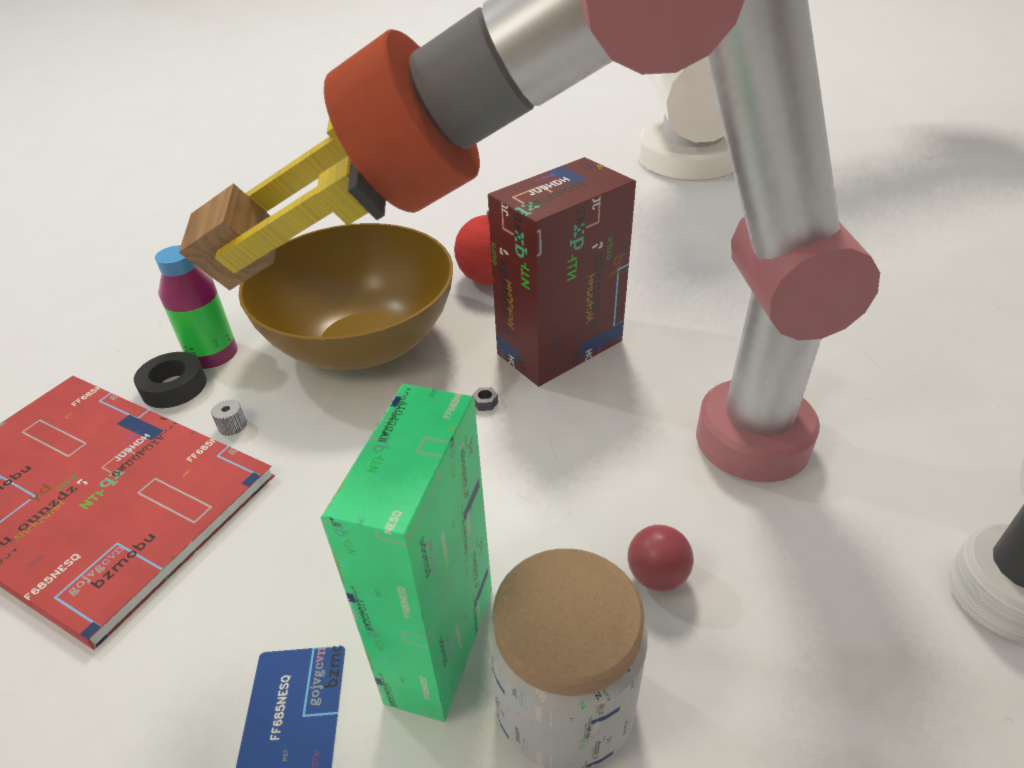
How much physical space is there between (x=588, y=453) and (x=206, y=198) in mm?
664

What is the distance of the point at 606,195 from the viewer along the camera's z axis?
1.820ft

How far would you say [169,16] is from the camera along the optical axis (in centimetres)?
165.6

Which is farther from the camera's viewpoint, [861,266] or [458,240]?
[458,240]

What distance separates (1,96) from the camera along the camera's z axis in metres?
1.269

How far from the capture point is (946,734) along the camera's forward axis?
1.305 feet

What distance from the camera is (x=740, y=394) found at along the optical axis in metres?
0.520

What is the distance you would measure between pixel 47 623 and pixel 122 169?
29.85 inches

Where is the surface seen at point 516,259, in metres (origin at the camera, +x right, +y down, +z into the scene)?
(0.004, -0.100, 0.567)

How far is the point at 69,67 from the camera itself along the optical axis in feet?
4.543

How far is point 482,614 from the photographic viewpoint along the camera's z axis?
0.459 m

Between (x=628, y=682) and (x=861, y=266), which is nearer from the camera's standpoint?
(x=628, y=682)

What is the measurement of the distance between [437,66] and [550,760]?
13.98 inches

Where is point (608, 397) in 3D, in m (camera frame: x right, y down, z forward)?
(0.084, 0.012, 0.617)

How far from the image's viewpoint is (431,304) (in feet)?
1.976

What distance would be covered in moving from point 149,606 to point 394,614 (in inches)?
9.19

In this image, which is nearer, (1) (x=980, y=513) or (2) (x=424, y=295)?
(1) (x=980, y=513)
